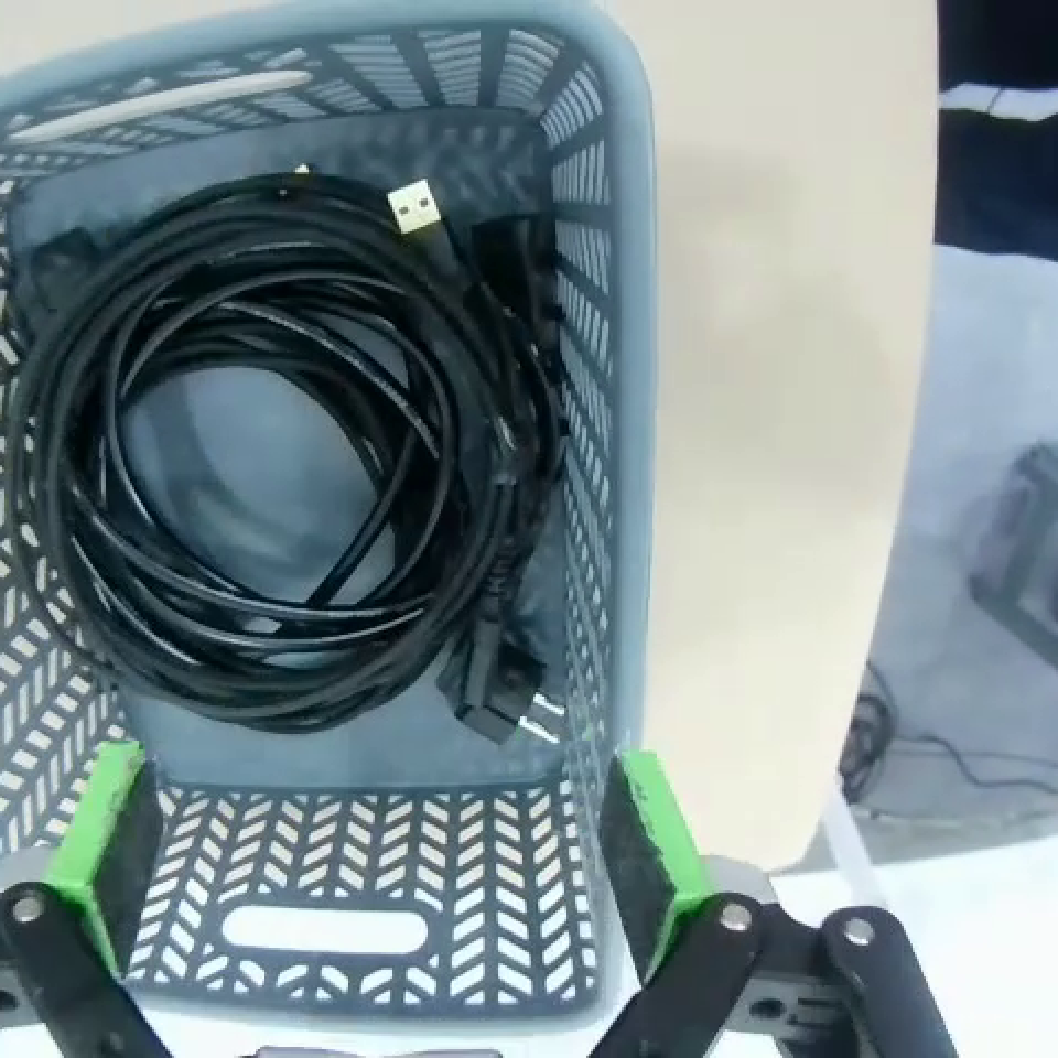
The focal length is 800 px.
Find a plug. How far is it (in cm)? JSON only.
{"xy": [490, 682], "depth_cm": 29.7}
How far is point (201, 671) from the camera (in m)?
0.29
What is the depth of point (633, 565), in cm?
17.1
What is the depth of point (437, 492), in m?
0.27
